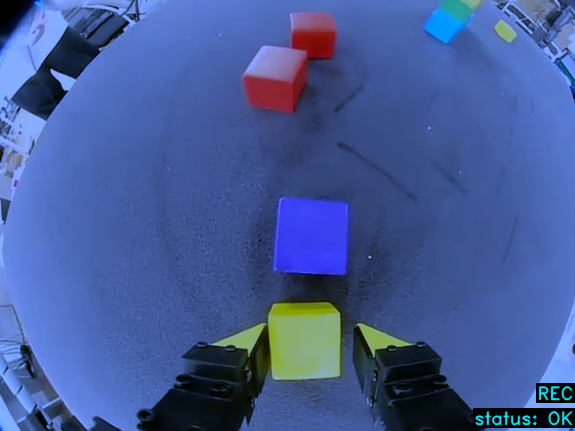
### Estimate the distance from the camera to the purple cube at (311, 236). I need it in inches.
Roughly 4 in from the viewpoint.

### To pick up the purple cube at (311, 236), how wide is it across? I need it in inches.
1 in, roughly.

